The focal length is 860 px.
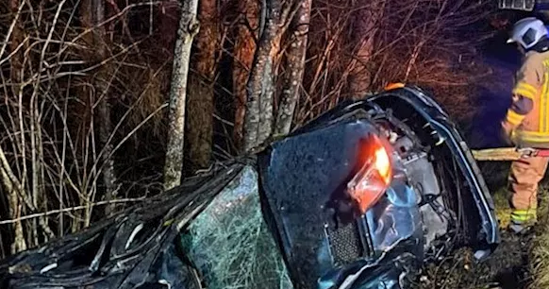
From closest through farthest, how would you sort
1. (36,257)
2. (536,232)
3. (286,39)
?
(36,257)
(536,232)
(286,39)

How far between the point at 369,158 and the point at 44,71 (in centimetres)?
305

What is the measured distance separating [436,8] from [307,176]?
8371mm

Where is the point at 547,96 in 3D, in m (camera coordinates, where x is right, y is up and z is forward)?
(1.87, 0.33, 5.82)

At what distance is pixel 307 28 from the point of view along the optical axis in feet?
24.1

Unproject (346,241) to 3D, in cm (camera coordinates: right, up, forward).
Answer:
(34, -45, 395)

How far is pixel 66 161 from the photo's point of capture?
691 centimetres

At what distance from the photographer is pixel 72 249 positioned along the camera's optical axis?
381 centimetres

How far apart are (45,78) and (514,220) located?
3.31 m

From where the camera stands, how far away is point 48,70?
6.14m

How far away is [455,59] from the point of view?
13.7 m

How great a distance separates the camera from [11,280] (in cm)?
351

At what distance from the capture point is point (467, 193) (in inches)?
171

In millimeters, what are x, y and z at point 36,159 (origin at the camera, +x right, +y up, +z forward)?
(-1653, -104, 6008)

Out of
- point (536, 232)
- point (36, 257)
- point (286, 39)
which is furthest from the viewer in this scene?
point (286, 39)

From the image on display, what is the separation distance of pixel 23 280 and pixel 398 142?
184 cm

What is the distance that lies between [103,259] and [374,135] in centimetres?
135

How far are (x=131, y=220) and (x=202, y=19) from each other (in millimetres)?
5568

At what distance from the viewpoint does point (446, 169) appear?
4.31 m

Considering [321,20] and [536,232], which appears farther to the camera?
[321,20]

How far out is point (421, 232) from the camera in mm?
4216

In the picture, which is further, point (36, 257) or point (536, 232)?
point (536, 232)
